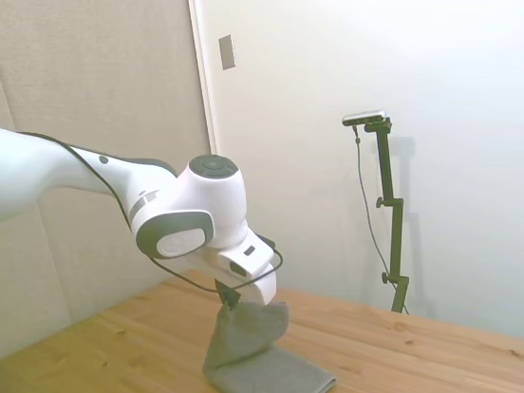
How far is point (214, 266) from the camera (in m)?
0.684
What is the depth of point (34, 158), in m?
0.412
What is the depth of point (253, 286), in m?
0.639
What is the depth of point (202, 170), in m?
0.520
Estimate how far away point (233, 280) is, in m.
0.671
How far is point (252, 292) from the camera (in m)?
0.656
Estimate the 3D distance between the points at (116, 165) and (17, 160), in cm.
17.9
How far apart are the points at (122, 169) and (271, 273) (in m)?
0.291
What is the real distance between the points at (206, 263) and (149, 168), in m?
0.207
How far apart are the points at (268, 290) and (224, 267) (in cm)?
9.0
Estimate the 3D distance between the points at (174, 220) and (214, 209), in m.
0.062
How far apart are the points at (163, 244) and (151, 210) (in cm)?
5.1
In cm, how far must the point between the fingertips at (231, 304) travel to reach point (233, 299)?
3.5
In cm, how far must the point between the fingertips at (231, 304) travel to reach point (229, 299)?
3.6
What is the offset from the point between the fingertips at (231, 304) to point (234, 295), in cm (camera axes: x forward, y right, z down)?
-3.9, 0.9, -2.5
